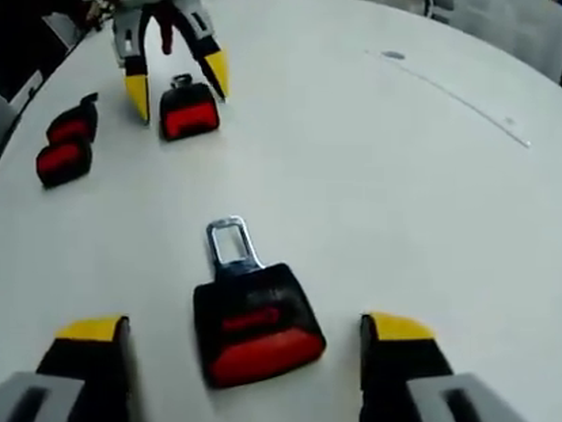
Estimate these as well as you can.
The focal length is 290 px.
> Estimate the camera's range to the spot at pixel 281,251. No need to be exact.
~16 centimetres
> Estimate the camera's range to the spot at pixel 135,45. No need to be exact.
~22 centimetres
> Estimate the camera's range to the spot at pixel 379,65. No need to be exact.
~36 centimetres
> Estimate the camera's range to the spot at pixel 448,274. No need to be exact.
~15 centimetres
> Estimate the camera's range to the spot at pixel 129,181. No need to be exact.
~20 centimetres
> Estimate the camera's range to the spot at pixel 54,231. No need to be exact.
~16 centimetres
